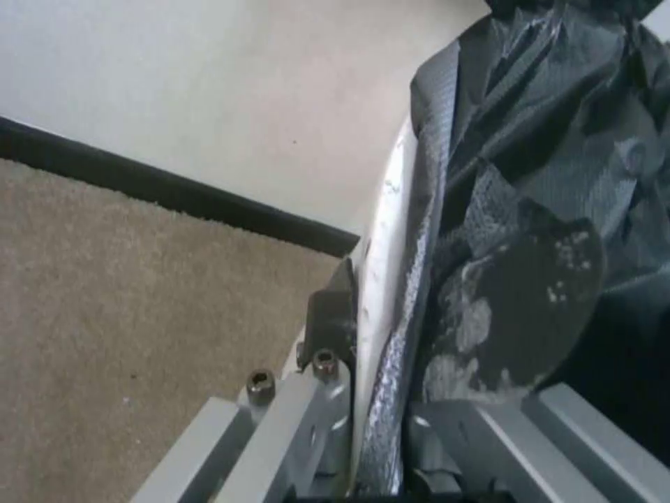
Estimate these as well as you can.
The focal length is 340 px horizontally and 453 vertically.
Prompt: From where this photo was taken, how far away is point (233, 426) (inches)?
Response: 3.2

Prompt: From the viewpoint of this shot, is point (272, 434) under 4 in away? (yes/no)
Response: yes

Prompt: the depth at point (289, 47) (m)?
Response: 0.388

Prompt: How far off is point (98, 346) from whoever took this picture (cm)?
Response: 41.9

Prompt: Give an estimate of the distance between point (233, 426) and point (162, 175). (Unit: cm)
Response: 48.4

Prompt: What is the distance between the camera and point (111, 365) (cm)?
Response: 41.9

